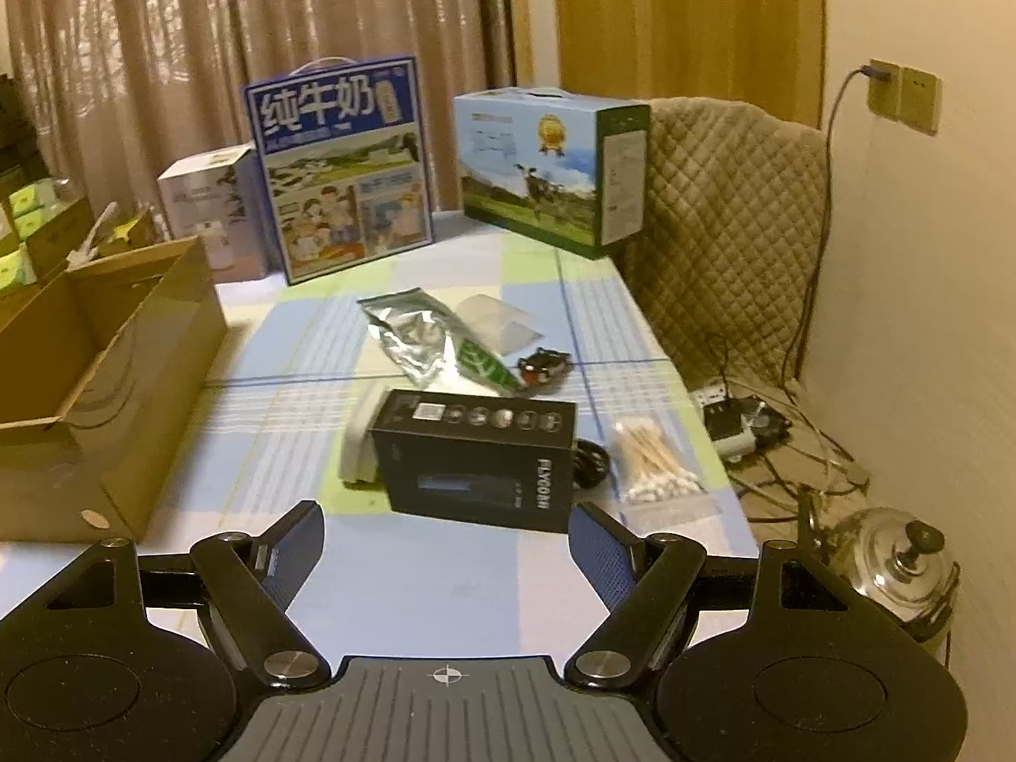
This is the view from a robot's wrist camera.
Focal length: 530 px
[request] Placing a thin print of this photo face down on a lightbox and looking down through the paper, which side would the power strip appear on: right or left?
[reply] Left
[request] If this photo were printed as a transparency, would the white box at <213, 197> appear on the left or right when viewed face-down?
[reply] Right
